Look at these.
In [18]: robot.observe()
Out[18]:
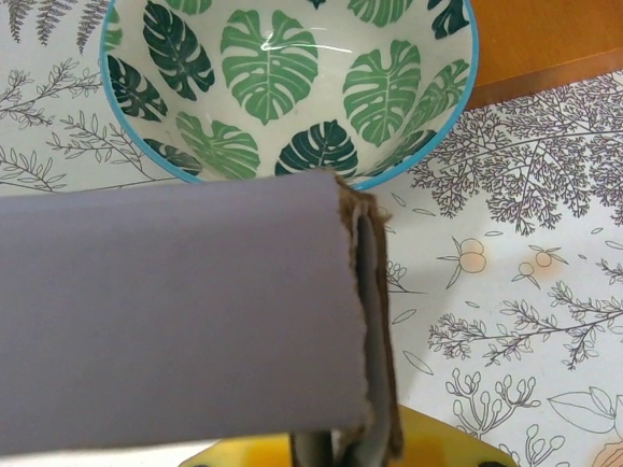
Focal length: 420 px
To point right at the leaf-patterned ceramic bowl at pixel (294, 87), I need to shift 2.0 centimeters to the left and 6.2 centimeters up.
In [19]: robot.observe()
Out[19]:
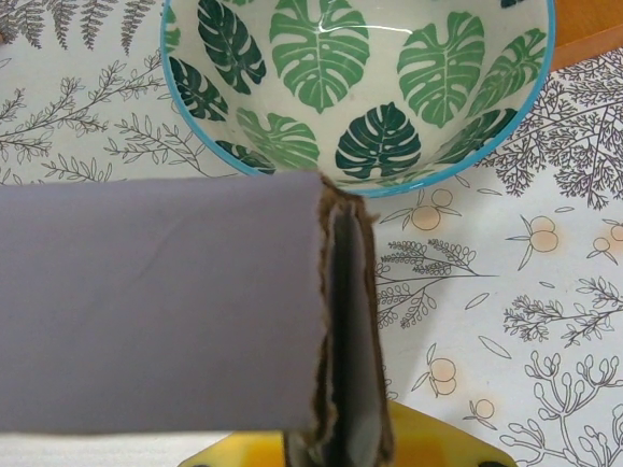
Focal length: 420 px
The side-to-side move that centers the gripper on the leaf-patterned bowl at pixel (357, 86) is 0.8 centimeters to the right.
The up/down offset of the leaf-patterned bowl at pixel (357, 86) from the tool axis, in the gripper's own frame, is 6.3 centimeters up.
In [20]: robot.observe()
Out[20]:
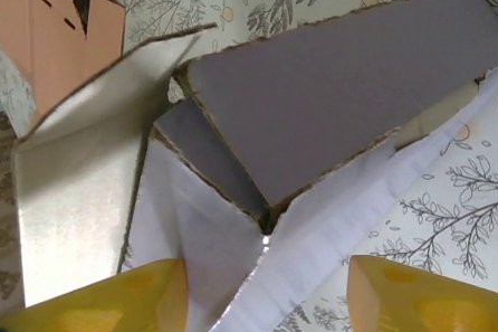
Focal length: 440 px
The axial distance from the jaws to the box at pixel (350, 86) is 2.0 centimeters.
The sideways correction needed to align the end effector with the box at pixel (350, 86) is 1.8 centimeters to the right.
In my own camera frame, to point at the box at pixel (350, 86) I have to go up.
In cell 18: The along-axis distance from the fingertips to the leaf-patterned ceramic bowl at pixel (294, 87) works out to 12.7 centimeters.
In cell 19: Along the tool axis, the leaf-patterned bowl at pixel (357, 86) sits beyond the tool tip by 11.9 centimeters.
